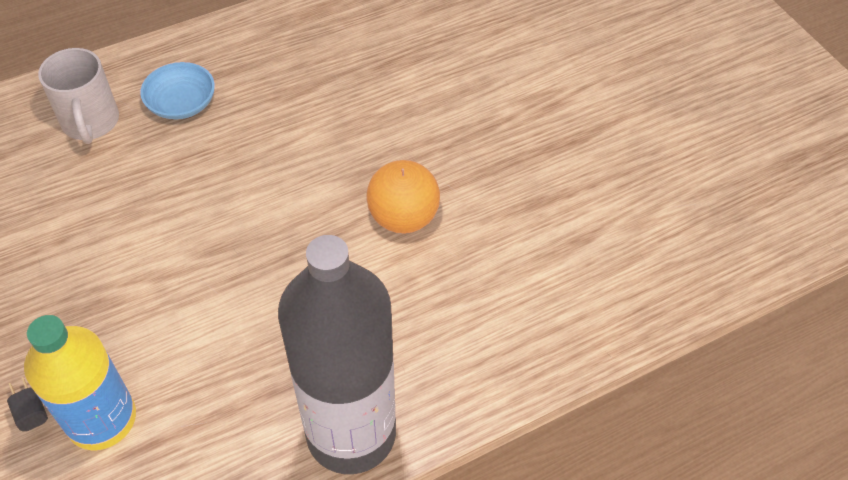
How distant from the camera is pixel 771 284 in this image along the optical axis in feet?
3.40

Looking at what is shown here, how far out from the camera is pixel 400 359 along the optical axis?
38.65 inches

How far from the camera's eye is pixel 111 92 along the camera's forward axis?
114.2 cm

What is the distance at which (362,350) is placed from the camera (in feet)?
2.38

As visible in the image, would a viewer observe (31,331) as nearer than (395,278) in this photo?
Yes

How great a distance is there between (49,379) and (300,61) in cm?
55.6

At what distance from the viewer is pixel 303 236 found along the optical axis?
3.504 ft

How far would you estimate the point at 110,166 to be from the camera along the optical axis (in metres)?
1.12

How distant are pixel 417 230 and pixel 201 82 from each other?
344mm

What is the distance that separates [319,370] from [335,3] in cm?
68.8

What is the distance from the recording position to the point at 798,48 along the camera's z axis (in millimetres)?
1244

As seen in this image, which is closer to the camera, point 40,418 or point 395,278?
point 40,418

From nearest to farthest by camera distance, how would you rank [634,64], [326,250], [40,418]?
[326,250]
[40,418]
[634,64]

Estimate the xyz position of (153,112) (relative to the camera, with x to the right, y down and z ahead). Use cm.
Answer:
(-32.2, -15.2, 114.4)

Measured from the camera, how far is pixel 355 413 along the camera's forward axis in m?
0.80

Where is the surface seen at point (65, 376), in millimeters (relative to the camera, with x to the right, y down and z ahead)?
(-305, 116, 819)

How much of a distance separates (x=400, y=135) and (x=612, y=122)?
0.26m
